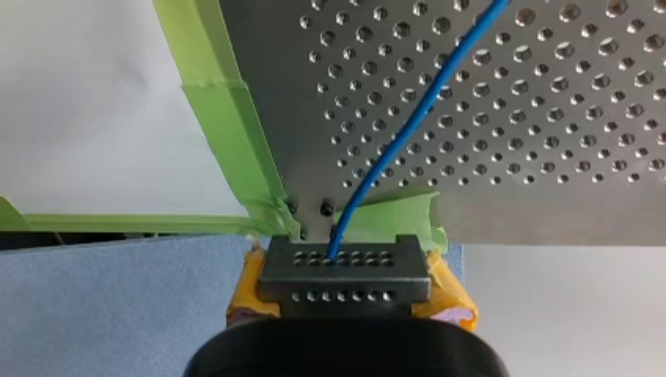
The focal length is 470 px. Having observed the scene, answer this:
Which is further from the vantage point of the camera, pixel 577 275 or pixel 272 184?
pixel 577 275

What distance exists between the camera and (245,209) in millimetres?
389

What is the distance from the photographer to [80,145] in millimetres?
369

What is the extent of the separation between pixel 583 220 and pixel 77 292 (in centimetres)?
46.1

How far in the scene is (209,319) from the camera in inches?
19.12

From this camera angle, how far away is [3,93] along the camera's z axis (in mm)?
345

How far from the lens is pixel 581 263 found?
1.701 feet

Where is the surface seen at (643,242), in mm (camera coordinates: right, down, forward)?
(217, 29, 335)

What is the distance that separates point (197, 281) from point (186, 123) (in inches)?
7.43

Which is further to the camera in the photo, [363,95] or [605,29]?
[363,95]

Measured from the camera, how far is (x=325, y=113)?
11.88 inches

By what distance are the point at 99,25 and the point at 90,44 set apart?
18mm

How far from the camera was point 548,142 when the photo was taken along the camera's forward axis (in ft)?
0.954

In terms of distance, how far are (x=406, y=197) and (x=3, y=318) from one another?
450mm

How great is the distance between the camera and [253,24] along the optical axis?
0.264 m

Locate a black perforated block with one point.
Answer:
(343, 272)

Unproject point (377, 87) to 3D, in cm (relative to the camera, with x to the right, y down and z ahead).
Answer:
(2.5, -6.8, 27.9)

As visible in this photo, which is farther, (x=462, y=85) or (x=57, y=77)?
(x=57, y=77)
